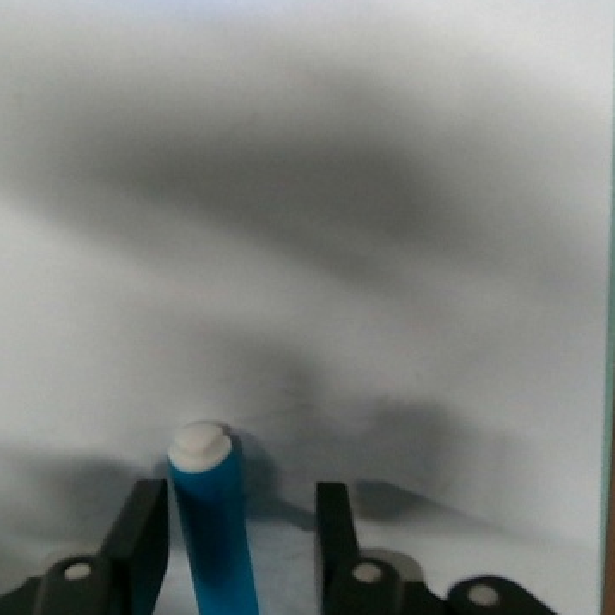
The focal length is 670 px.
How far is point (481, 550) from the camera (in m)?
0.17
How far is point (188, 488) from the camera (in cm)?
15.3
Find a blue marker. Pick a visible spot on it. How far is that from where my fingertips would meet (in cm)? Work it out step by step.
Where the fingertips would meet: pixel (245, 523), depth ≈ 16.4 cm
Blue marker: pixel (207, 471), depth ≈ 15.1 cm
Ahead = object depth - fingertip depth = 15.1 - 16.4 = -1.3 cm
Right of the fingertips ≈ -0.8 cm
Down from the fingertips ≈ -1.6 cm
Distance = sqrt(ahead^2 + right^2 + down^2) = sqrt((-1.3)^2 + (-0.8)^2 + (-1.6)^2) = 2.2 cm
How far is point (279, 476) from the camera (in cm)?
16.7
